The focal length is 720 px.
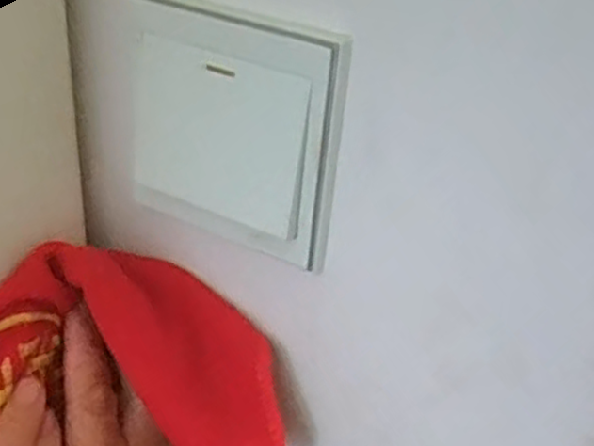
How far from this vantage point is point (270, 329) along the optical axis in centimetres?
29.3

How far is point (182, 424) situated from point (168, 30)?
0.480ft

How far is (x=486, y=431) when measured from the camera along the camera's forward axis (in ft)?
0.839

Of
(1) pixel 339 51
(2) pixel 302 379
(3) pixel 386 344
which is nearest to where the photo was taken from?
(1) pixel 339 51

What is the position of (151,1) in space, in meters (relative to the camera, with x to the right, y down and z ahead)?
(-0.050, -0.076, 0.250)

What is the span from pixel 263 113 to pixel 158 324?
0.324ft

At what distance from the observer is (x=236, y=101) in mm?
245

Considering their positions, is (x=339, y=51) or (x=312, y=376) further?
(x=312, y=376)

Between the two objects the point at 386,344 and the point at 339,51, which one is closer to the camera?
the point at 339,51

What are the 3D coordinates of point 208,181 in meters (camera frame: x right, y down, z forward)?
(-0.032, -0.015, 0.260)

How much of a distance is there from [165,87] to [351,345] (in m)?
0.118

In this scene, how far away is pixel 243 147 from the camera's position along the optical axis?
9.82 inches

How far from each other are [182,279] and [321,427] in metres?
0.085

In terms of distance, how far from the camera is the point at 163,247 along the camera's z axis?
303mm

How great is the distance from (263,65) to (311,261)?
71 mm

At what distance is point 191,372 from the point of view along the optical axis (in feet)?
0.928

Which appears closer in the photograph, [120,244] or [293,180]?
[293,180]

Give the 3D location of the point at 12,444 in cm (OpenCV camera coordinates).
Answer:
(-10.1, 7.9, 25.9)

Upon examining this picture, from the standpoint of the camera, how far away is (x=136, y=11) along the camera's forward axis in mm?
254

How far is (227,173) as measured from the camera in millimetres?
256

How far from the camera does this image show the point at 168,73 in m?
0.255

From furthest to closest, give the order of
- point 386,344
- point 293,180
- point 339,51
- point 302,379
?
point 302,379
point 386,344
point 293,180
point 339,51

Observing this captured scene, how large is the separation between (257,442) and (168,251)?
3.39 inches
